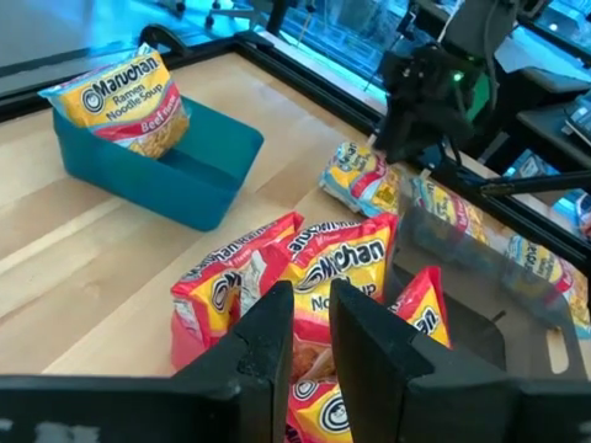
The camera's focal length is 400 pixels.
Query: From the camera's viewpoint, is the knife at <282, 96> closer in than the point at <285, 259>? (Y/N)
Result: I don't see the knife anywhere in the frame.
Query: how far away is the teal tray at <164, 172> from the camera in this shot
Result: It's about 14.1 inches away.
Query: Check whether the distance from the camera to the point at <355, 412> exceeds 1 inch. (Y/N)
Result: Y.
Query: Tell me which of the point at <488, 297> and the point at <31, 259> is more distant from the lens.
Result: The point at <488, 297> is more distant.
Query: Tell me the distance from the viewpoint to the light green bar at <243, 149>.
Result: I can't see the light green bar here.
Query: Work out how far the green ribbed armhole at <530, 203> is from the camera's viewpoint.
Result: I can't answer that: there isn't a green ribbed armhole in the photo.
